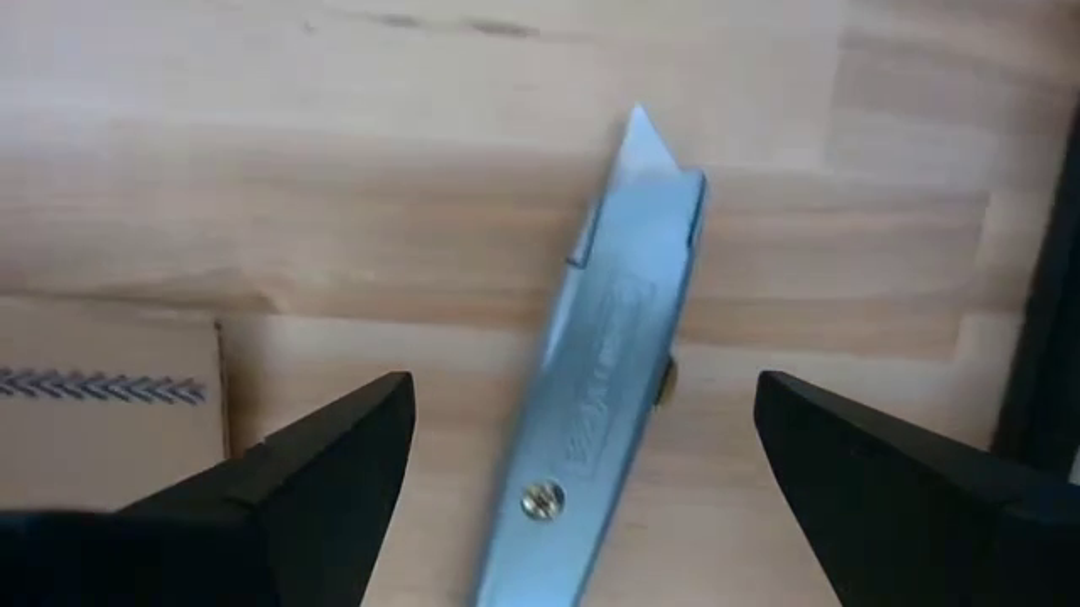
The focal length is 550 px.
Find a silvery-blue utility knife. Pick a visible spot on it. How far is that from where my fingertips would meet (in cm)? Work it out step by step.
Where the fingertips would meet: at (590, 393), depth ≈ 10.9 cm
Silvery-blue utility knife: at (589, 397), depth ≈ 12.4 cm
Forward = object depth - fingertip depth = 12.4 - 10.9 = 1.5 cm
Right of the fingertips ≈ 0.1 cm
Down from the fingertips ≈ 0.4 cm
Total distance = √(forward² + right² + down²) = √(1.5² + 0.1² + 0.4²) = 1.6 cm
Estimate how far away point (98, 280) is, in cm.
12.7
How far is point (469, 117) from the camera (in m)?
0.122
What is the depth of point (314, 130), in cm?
12.2
